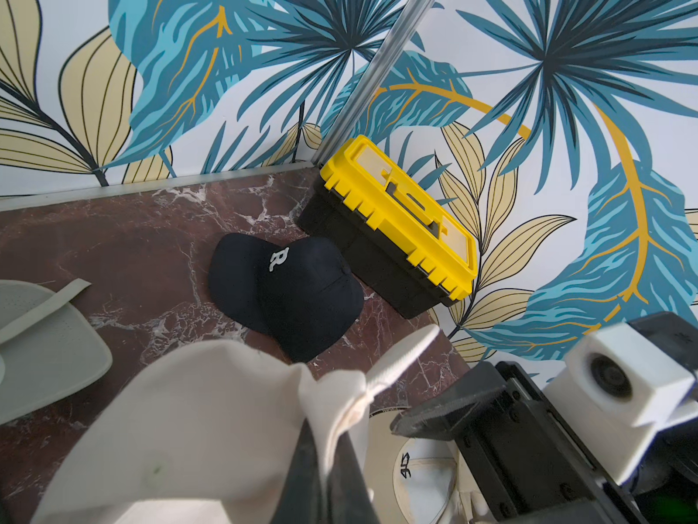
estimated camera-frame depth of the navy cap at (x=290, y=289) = 42.3 cm
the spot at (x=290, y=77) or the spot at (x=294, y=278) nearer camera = the spot at (x=294, y=278)
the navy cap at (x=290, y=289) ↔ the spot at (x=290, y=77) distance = 38.1 cm
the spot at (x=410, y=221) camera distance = 54.0 cm
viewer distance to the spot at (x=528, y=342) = 71.0 cm
